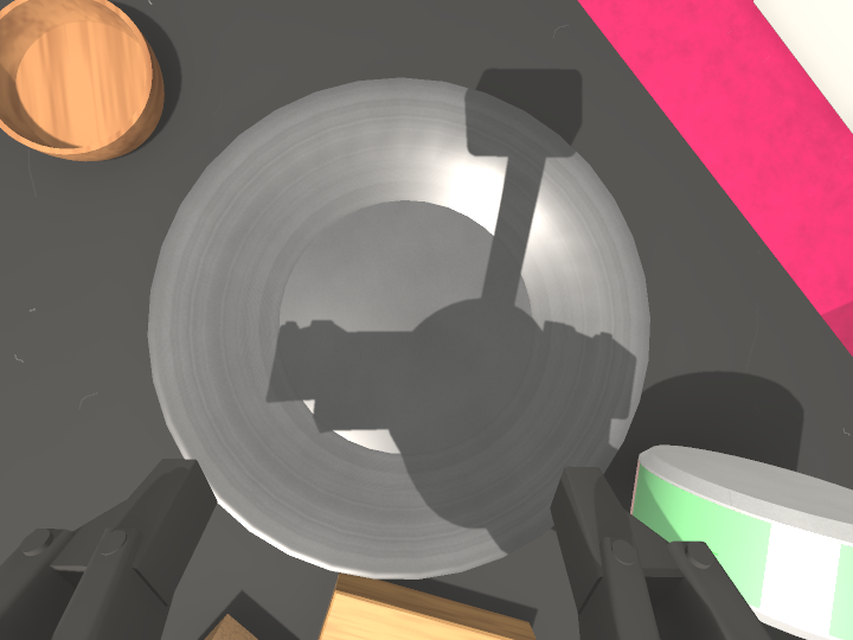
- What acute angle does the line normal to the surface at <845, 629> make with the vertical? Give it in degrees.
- 15°
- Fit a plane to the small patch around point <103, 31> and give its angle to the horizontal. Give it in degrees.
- 1°
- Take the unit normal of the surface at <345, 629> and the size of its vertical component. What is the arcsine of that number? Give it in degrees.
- 90°
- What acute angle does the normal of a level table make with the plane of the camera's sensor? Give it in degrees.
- 86°
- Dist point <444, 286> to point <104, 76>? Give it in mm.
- 174 mm
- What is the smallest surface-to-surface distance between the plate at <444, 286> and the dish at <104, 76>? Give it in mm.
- 39 mm
